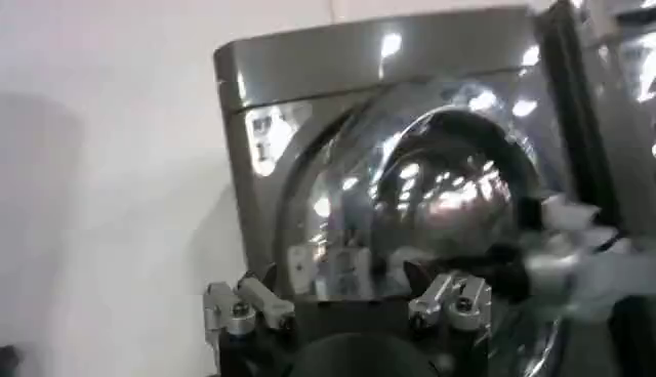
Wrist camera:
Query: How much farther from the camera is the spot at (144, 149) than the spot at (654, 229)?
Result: 61.2 centimetres
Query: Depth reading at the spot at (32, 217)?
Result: 122.4 centimetres
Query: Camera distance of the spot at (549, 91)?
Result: 66.8 centimetres
